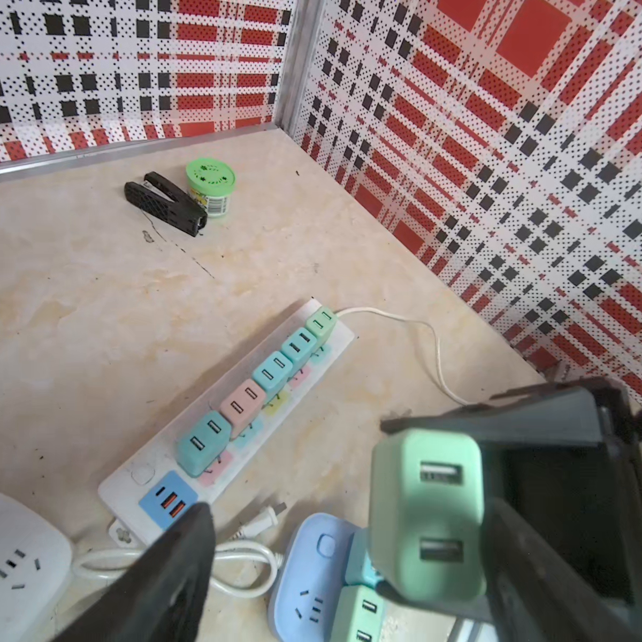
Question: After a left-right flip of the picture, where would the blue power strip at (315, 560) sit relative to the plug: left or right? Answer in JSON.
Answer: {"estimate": "right"}

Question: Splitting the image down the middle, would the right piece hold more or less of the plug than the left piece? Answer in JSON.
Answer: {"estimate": "more"}

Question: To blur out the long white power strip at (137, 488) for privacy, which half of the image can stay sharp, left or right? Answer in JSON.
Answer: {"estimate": "right"}

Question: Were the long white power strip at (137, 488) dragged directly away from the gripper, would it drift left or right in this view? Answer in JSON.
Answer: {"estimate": "left"}

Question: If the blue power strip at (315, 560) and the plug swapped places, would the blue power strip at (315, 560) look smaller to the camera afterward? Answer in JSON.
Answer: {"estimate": "no"}

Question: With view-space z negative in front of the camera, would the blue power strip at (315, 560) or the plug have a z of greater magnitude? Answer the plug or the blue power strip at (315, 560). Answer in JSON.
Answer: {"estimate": "the blue power strip"}

